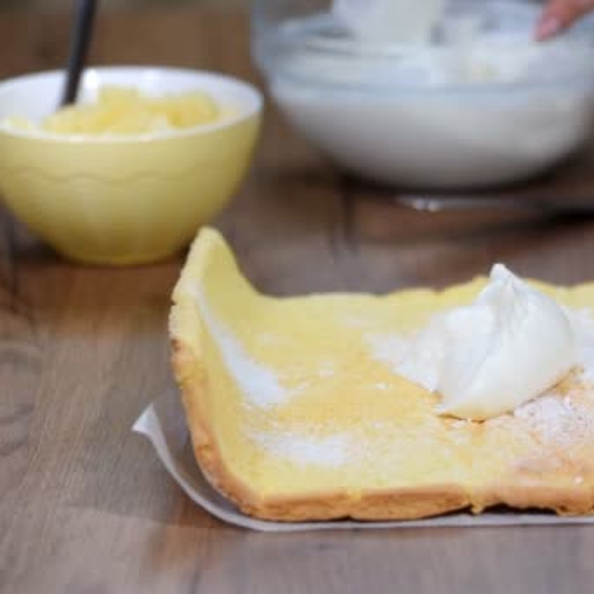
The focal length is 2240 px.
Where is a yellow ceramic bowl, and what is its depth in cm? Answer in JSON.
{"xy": [113, 167], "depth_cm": 109.2}
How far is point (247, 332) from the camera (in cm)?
97.2
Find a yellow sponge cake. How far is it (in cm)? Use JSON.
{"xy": [546, 452], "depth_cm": 88.7}
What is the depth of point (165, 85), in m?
1.190
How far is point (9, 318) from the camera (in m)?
1.064
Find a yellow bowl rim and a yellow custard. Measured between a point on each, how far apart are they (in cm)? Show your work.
Yellow bowl rim: pixel (118, 139), depth ≈ 108.8 cm
Yellow custard: pixel (129, 113), depth ≈ 111.4 cm
Gap across the image ≈ 1.5 cm
Depth gap = 111.4 − 108.8 = 2.6 cm
Total distance = √(gap across the image² + depth gap²) = √(1.5² + 2.6²) = 3.0 cm
